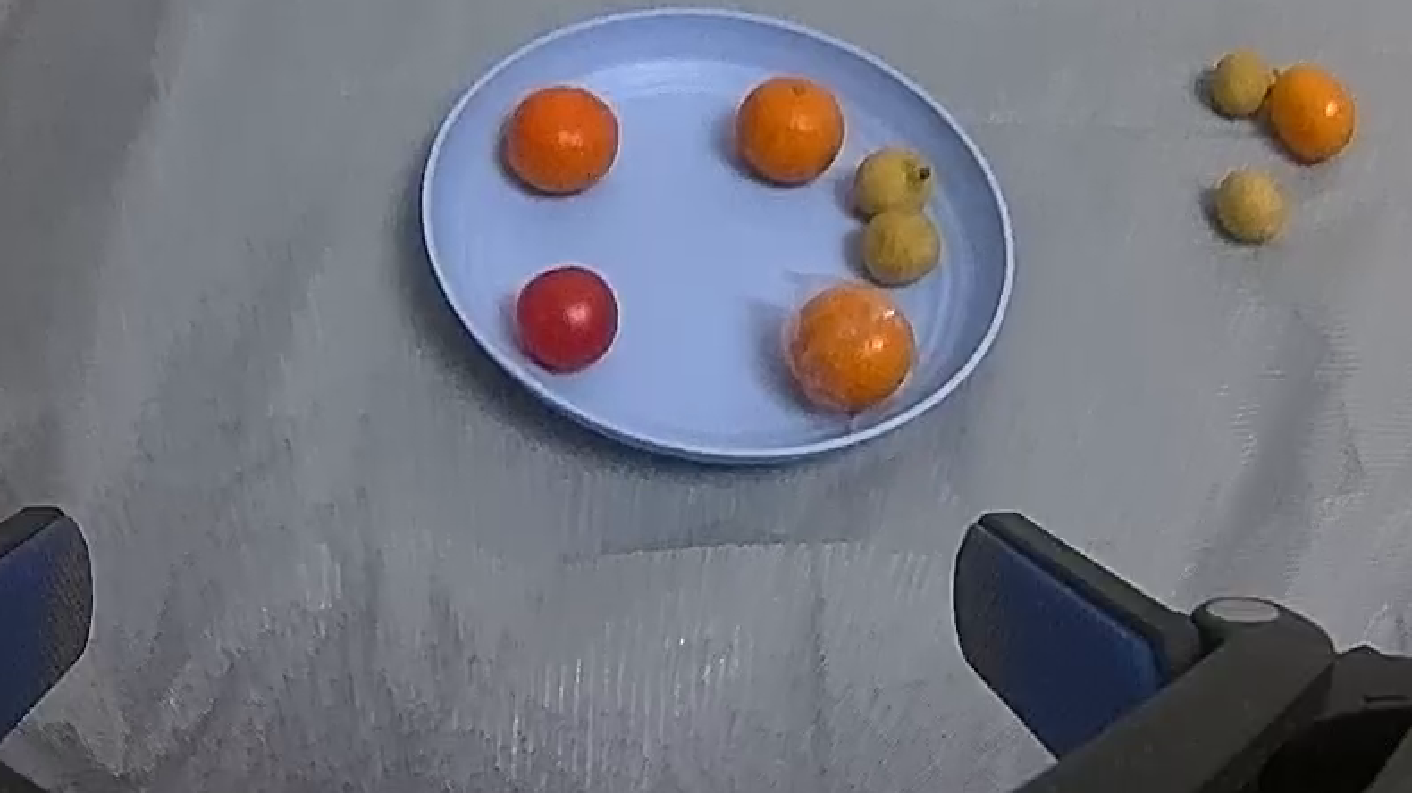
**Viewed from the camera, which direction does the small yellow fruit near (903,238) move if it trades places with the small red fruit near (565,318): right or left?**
left

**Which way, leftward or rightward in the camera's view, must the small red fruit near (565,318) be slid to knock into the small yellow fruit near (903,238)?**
rightward

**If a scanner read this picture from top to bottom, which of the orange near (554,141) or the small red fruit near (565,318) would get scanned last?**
the small red fruit

